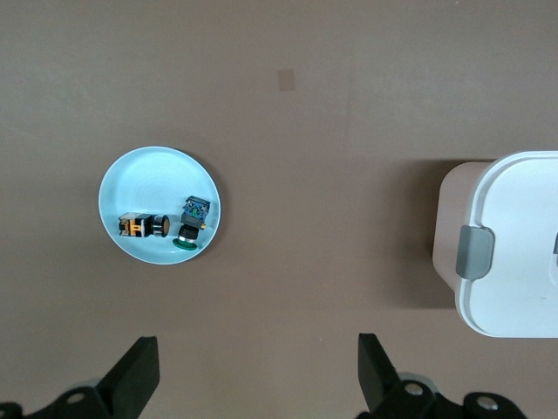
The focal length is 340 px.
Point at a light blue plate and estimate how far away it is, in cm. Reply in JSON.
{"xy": [152, 181], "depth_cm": 52.1}
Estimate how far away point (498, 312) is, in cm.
41.1
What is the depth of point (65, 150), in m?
0.509
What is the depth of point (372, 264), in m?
0.561
